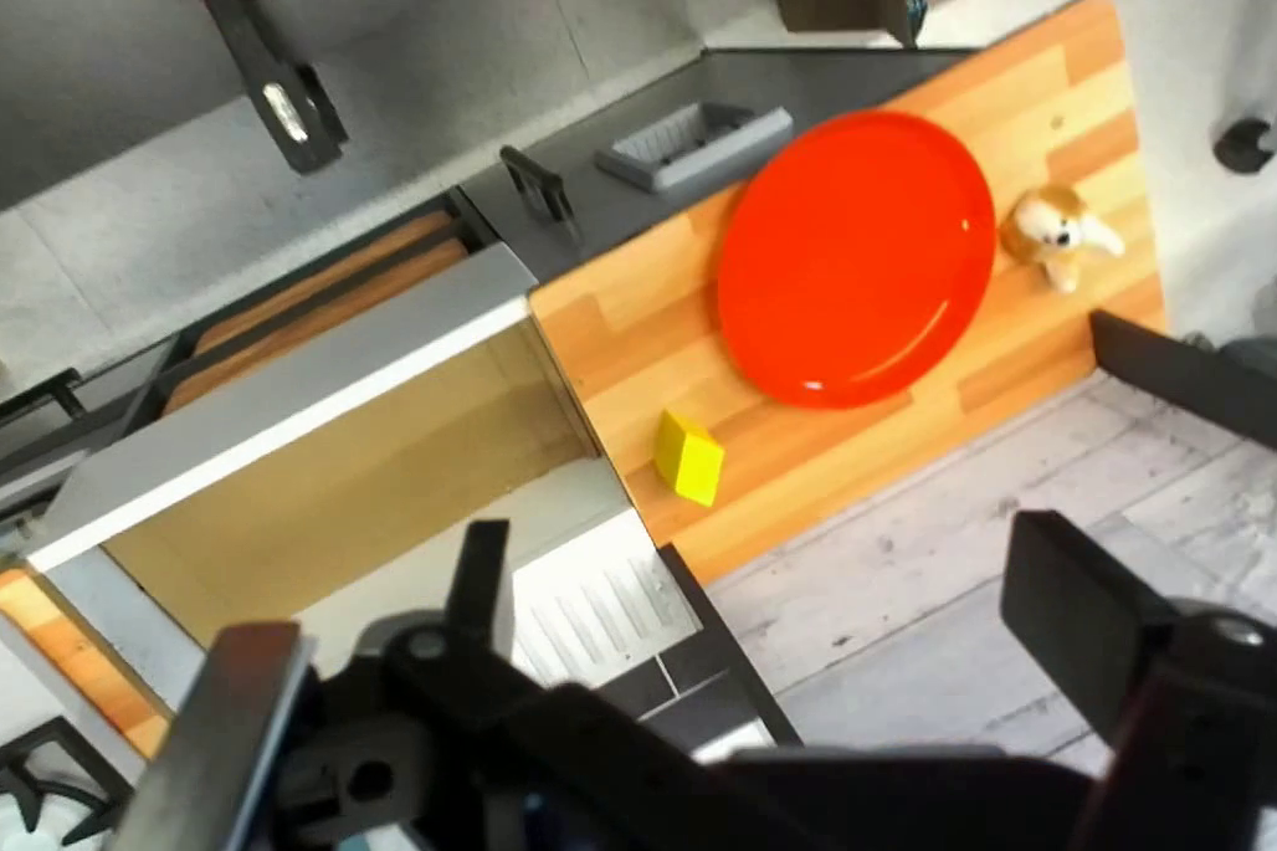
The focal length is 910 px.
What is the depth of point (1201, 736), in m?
0.08
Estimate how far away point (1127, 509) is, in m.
0.55
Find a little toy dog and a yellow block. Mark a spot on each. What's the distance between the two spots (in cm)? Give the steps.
Little toy dog: at (1052, 225), depth ≈ 56.8 cm
Yellow block: at (688, 455), depth ≈ 56.6 cm
Gap across the image ≈ 26.8 cm
Depth gap = 56.8 − 56.6 = 0.2 cm
Distance = √(gap across the image² + depth gap²) = √(26.8² + 0.2²) = 26.8 cm
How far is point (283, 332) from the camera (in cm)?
83.1
